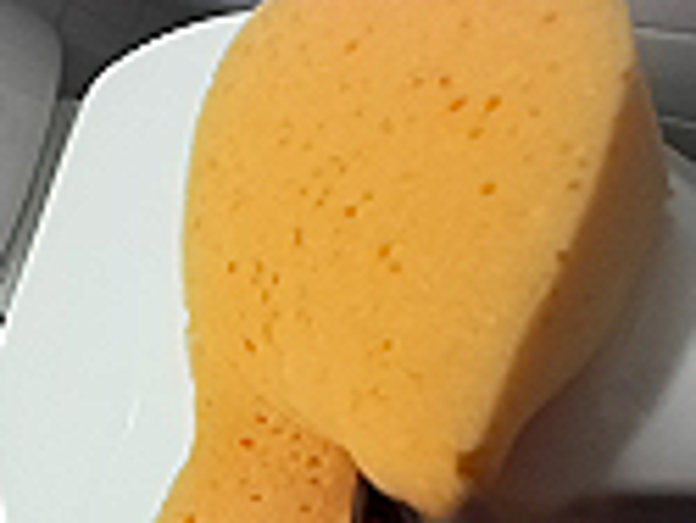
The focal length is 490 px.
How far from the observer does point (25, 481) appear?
11.81 inches

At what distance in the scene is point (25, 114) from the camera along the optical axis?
1.387ft

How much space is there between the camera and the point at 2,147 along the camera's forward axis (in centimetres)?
41.7

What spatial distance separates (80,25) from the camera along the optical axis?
61.8 cm
